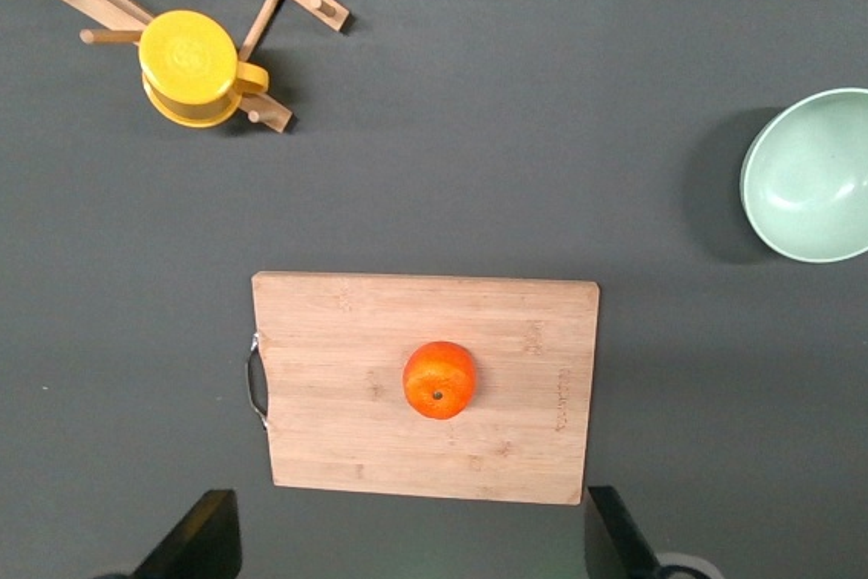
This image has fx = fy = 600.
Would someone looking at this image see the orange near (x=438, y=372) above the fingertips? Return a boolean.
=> True.
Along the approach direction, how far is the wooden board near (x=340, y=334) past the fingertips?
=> Estimated 0.418 meters.
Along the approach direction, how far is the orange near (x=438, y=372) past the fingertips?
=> Estimated 0.360 meters.
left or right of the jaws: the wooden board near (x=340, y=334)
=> Left for the wooden board near (x=340, y=334).
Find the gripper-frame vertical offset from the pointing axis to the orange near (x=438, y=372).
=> The gripper should go 0.032 meters down.
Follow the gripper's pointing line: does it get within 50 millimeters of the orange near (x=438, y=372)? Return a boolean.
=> True
